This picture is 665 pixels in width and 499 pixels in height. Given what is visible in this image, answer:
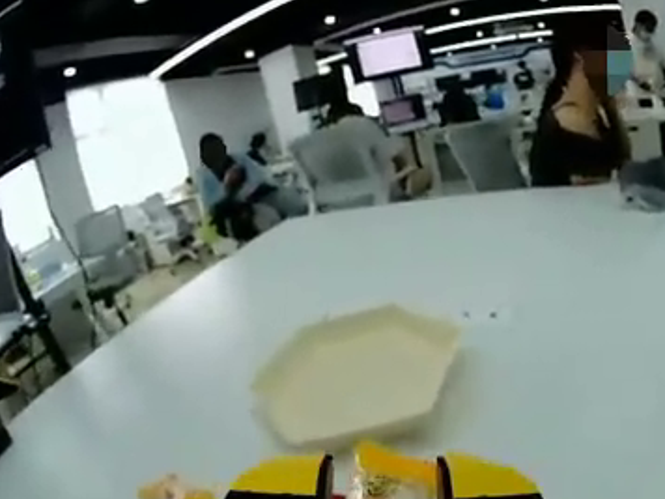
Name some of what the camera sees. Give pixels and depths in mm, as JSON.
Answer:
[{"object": "hexagonal container", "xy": [352, 370], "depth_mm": 403}]

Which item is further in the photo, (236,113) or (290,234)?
(236,113)

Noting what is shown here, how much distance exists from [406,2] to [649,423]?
601.0 centimetres

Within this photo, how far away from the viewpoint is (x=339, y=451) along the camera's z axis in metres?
0.304

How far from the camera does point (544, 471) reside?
216 millimetres

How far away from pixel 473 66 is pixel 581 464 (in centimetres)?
598.8

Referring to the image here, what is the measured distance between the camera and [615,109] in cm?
80.1

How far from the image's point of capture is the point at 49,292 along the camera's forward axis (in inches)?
67.52

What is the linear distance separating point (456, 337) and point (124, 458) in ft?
1.290

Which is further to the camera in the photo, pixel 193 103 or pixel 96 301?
pixel 193 103

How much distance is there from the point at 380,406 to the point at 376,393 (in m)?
0.020

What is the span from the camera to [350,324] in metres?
0.463

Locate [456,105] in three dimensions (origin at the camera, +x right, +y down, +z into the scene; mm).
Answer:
(576, -699, 1741)

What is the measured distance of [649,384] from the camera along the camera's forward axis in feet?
0.794

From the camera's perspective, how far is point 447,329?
0.385 metres

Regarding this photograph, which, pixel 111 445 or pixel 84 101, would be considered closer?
pixel 111 445

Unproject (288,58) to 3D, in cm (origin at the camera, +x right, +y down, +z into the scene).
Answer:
(-75.6, -296.8, 565.9)

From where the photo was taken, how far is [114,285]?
8.009 feet
